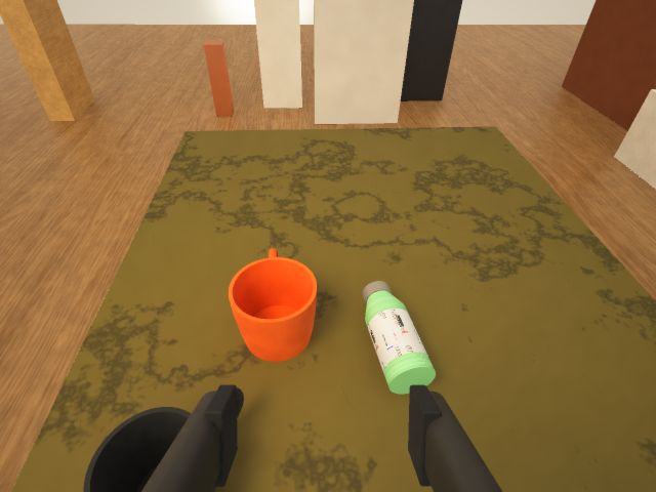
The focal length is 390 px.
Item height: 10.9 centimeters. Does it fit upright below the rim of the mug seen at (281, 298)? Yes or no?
No.

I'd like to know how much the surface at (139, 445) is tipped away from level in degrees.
85 degrees.

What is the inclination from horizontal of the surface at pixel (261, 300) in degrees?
83 degrees.

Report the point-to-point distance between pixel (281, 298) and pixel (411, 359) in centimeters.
15.7 centimeters.

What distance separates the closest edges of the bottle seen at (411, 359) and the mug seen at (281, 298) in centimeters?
5.2 centimeters.

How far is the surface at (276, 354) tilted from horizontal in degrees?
82 degrees.

